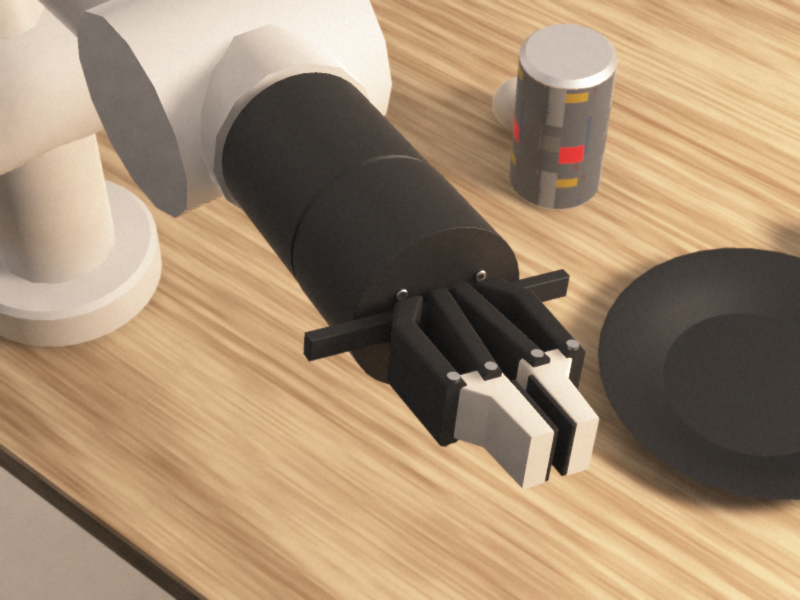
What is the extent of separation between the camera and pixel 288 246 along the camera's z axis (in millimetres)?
606

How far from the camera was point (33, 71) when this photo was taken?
872 millimetres

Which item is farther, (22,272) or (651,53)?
(651,53)

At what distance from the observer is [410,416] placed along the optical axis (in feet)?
3.20

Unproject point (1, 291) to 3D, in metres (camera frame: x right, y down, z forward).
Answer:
(-0.260, -0.006, 0.997)

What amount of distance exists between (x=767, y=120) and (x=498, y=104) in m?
0.21

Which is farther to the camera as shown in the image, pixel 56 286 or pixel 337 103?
pixel 56 286

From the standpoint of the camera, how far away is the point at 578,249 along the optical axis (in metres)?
1.07

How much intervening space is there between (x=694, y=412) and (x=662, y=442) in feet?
0.14

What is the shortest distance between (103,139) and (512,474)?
69.4cm

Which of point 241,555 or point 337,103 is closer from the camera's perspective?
point 337,103

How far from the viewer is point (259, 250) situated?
1.07 meters

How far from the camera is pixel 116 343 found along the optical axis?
1013mm

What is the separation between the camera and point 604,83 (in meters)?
1.01

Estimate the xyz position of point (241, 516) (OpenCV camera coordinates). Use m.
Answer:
(-0.096, 0.131, 0.925)

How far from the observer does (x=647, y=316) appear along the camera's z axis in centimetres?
101.3

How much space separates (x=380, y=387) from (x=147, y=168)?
31.9 cm
